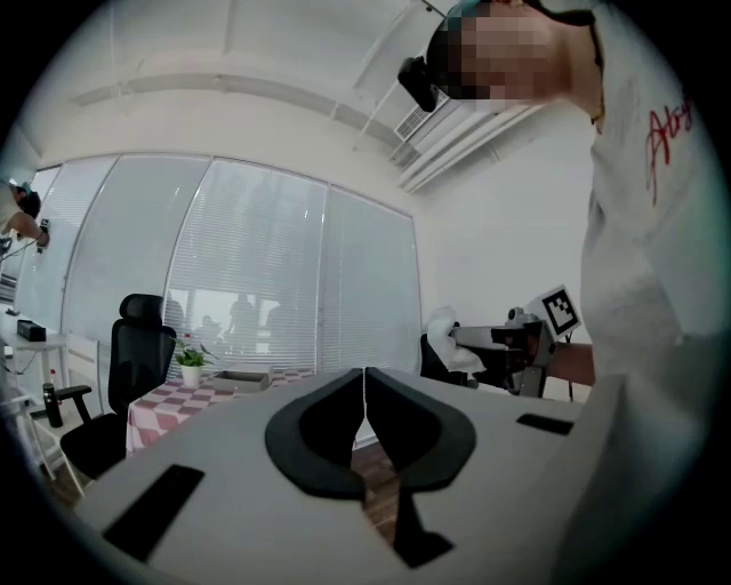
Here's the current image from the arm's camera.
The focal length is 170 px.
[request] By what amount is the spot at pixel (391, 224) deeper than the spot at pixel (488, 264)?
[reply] 0.38 meters
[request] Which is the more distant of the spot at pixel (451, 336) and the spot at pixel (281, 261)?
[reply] the spot at pixel (281, 261)
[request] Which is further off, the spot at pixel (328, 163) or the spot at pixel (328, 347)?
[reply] the spot at pixel (328, 163)
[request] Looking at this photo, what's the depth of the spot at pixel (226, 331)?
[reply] 0.94 meters
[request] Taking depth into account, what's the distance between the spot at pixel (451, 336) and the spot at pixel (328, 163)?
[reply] 1.97 meters
